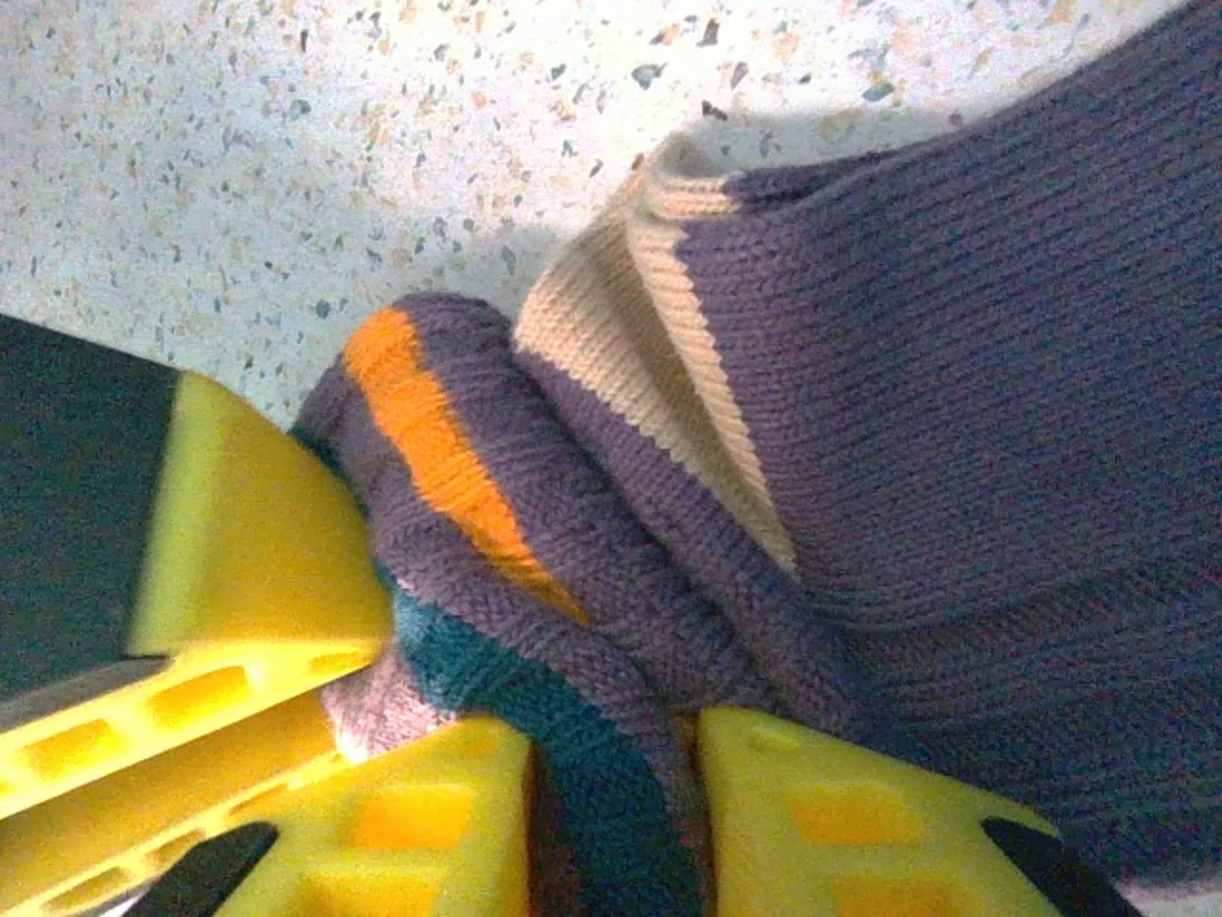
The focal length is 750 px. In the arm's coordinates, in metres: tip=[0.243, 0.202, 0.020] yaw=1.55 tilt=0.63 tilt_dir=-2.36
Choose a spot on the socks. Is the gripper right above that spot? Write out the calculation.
Socks: at (917, 383)
Where the gripper would land: (624, 743)
Offset right in the image ≈ 0.033 m
Offset up in the image ≈ 0.044 m
Image right, in the arm's axes = (cos(yaw), sin(yaw)) = (cos(1.55), sin(1.55)) = (0.021, 1.000)
Image up, in the arm's axes = (-sin(yaw), cos(yaw)) = (-1.000, 0.021)
Move = offset right × image right + offset up × image up = 0.033 × (0.021, 1.000) + 0.044 × (-1.000, 0.021) = (-0.043, 0.034) m
Goal = tip + move = (0.243, 0.202) + (-0.043, 0.034) = (0.200, 0.236) m
Length of the move = √((-0.043)² + 0.034²) = 0.055 m
Lined up (within 0.02 m)? 0.055 ≥ 0.02, so no
